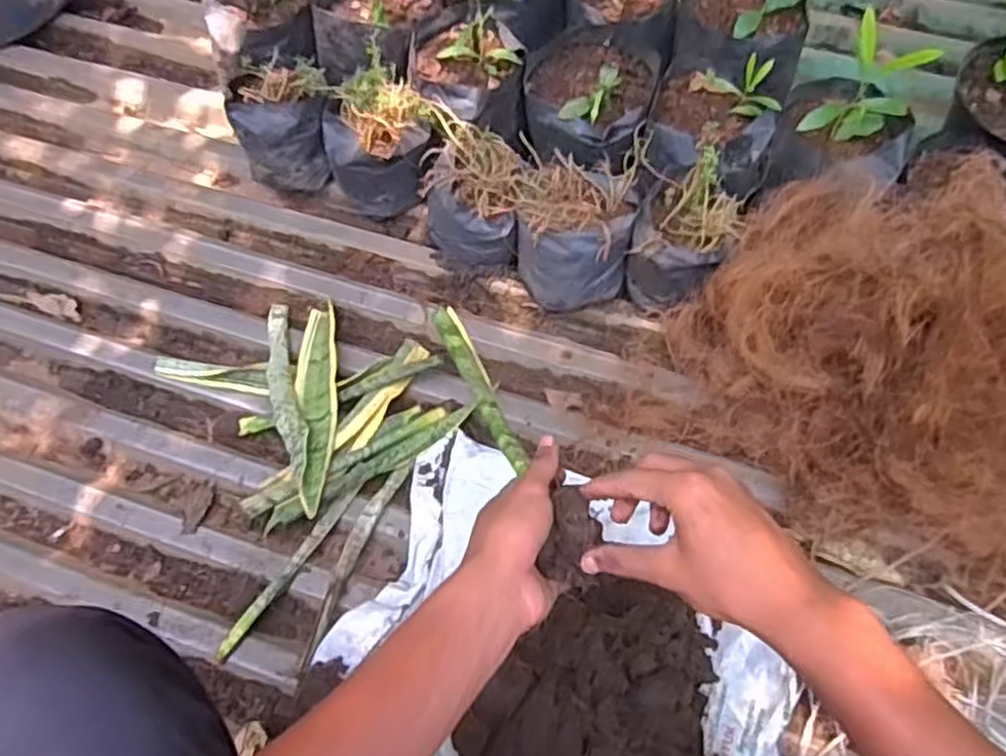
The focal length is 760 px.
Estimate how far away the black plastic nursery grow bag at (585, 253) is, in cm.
88.8
